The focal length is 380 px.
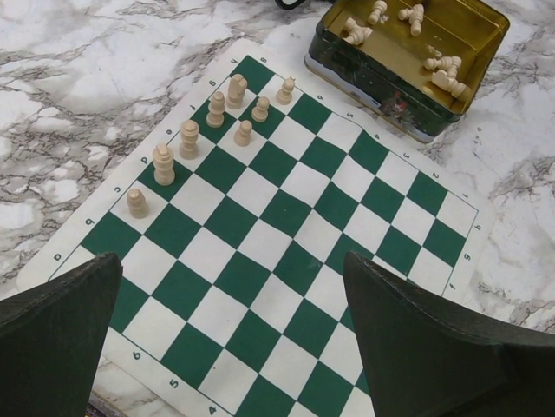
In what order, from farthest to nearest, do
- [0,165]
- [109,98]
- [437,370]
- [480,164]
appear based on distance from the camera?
[480,164] → [109,98] → [0,165] → [437,370]

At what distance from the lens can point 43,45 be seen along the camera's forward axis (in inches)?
13.98

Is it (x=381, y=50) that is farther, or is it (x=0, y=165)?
(x=381, y=50)

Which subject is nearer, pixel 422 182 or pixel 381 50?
pixel 422 182

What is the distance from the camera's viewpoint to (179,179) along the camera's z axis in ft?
1.118

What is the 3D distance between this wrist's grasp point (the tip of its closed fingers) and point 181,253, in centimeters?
18.3

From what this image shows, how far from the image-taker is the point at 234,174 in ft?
1.167

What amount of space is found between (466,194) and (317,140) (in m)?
0.170

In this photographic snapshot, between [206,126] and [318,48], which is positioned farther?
[318,48]

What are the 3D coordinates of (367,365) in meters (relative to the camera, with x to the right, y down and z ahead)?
(0.029, 0.051, 0.123)

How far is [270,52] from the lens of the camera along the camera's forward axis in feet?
1.365

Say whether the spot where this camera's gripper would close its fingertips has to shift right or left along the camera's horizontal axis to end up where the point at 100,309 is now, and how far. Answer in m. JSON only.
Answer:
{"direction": "left", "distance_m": 0.041}

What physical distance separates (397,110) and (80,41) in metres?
0.335

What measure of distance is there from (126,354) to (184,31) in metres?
0.327

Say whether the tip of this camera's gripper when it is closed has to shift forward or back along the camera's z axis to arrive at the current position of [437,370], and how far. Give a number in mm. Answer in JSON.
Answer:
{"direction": "back", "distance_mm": 68}

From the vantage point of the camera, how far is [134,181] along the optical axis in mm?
331

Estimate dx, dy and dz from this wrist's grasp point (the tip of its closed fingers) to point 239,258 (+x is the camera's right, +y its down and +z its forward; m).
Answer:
(-0.015, 0.023, 0.181)

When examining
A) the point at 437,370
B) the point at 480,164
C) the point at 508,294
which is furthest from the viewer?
the point at 480,164

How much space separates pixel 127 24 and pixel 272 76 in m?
0.164

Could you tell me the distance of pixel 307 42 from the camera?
43.4 centimetres

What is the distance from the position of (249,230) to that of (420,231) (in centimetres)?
17.2

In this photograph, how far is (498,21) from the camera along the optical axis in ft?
1.465

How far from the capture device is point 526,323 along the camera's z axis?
1.240 ft

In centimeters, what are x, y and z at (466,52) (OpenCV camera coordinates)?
(23.3, -19.3, 48.3)

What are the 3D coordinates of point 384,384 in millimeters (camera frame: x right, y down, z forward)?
(30, 50, 108)

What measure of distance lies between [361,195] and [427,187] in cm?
7.6

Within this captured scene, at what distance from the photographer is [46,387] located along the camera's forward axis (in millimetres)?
88
